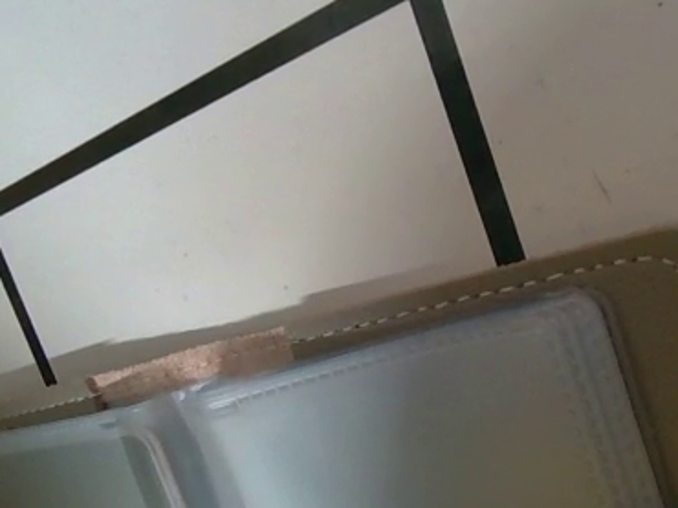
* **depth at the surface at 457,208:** 88 mm
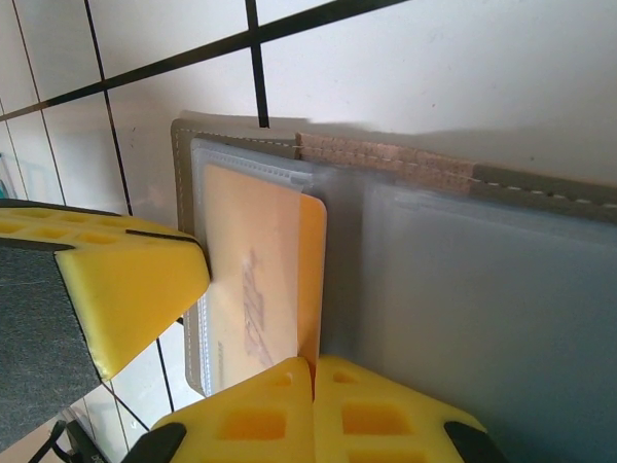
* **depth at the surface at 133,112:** 156 mm
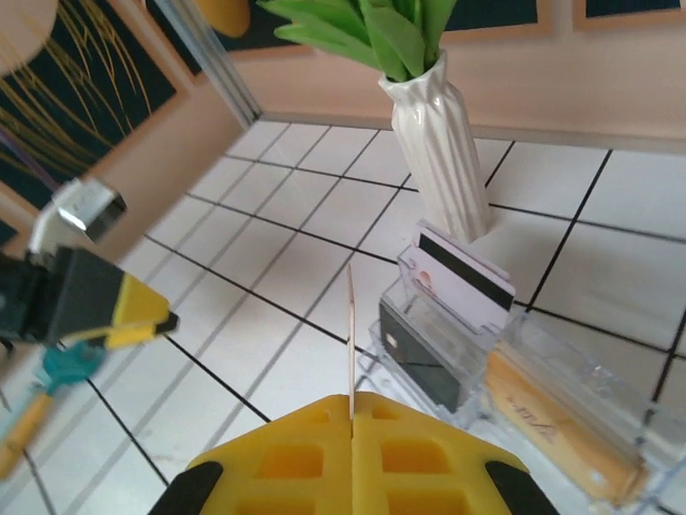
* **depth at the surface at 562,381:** 221 mm
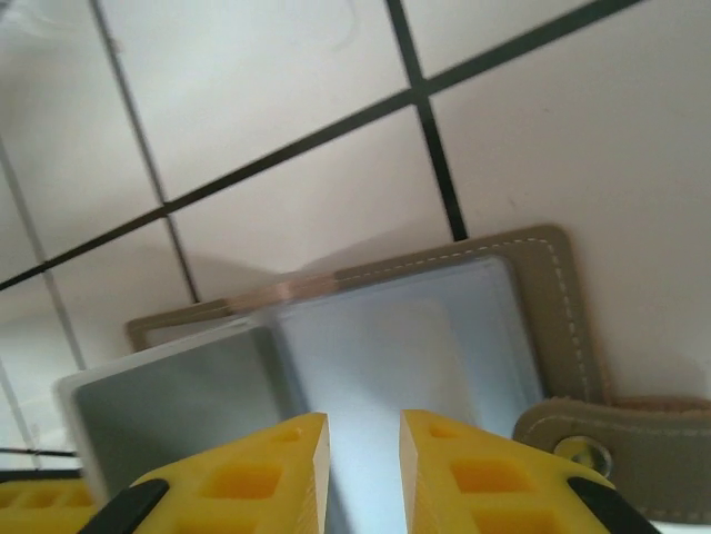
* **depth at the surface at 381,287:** 115 mm
